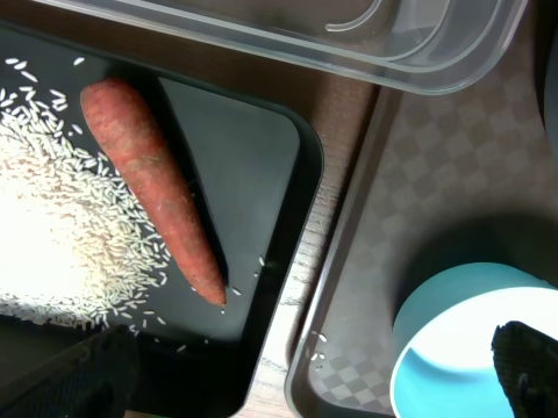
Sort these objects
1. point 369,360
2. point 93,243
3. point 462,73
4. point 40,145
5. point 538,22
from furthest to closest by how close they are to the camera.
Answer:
point 369,360 > point 93,243 > point 40,145 > point 538,22 > point 462,73

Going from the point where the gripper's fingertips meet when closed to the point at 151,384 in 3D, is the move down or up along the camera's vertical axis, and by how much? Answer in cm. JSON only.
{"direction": "down", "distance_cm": 7.2}

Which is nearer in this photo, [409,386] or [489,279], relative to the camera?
[489,279]

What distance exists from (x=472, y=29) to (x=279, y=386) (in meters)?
0.25

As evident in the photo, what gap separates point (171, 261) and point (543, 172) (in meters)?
0.22

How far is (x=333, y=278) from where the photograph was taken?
0.740 feet

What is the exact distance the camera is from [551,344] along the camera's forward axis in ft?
0.23

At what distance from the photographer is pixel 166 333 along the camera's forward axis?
24.8 centimetres

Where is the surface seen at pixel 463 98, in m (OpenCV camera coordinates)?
(0.093, -0.056, 0.183)

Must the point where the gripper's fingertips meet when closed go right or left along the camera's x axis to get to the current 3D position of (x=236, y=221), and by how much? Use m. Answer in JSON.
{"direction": "left", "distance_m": 0.031}

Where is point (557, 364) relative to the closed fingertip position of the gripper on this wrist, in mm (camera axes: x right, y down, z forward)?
(44, -5, -29)

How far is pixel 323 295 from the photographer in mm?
230

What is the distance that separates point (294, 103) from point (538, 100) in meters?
0.13

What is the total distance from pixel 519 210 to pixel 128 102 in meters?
0.21

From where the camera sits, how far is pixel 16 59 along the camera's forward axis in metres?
0.19

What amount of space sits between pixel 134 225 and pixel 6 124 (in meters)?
0.08

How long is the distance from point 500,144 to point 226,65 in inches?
5.82

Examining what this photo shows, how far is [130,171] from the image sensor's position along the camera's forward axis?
18.1cm

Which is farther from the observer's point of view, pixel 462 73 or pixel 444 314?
pixel 444 314

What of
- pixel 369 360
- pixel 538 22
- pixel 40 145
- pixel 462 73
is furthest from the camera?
pixel 369 360

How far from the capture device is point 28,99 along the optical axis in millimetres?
195

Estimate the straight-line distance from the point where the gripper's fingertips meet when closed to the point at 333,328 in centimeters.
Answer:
15.3

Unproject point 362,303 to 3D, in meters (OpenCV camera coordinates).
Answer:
(0.052, 0.059, 0.232)

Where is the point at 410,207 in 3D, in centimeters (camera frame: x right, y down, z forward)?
(7.4, -0.1, 20.7)

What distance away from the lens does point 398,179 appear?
0.20 m

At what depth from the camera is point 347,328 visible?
0.785 ft

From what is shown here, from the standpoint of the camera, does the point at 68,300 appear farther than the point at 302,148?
Yes
